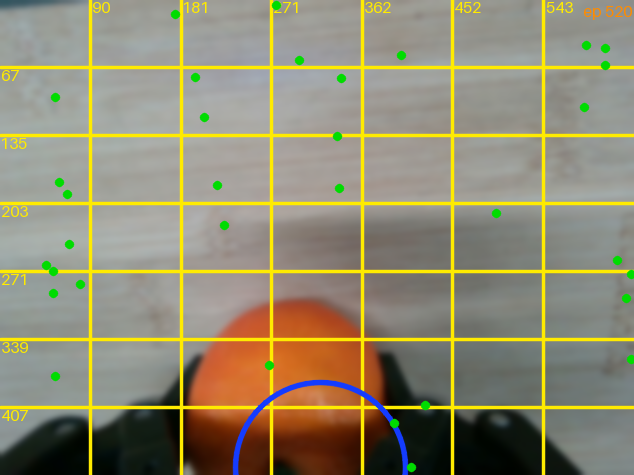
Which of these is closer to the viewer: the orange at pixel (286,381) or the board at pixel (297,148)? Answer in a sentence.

Weighing the orange at pixel (286,381) against the board at pixel (297,148) for camera distance, the nearer is the orange.

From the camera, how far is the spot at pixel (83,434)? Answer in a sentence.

The distance between the lens and the spot at pixel (83,434) is 10.3 centimeters.

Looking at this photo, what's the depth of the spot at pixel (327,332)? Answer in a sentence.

The estimated depth of the spot at pixel (327,332) from the camera is 12.5 centimeters.

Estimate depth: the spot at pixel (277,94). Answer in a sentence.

From the viewpoint of this photo, the spot at pixel (277,94) is 13.2 centimeters away.

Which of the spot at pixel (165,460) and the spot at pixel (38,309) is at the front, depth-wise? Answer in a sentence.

Between the spot at pixel (165,460) and the spot at pixel (38,309), the one closer to the camera is the spot at pixel (165,460).

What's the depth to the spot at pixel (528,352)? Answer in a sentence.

From the viewpoint of this photo, the spot at pixel (528,352) is 15.4 centimeters away.

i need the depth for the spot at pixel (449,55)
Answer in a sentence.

Relative to the camera, the spot at pixel (449,55) sits at a depth of 12.7 centimeters.

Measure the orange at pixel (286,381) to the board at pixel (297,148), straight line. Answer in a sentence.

The estimated distance from the board at pixel (297,148) to the orange at pixel (286,381) is 7.8 centimeters.

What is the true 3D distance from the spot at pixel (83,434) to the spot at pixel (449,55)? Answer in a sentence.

From the spot at pixel (83,434) to the spot at pixel (449,55) it is 15.9 centimeters.

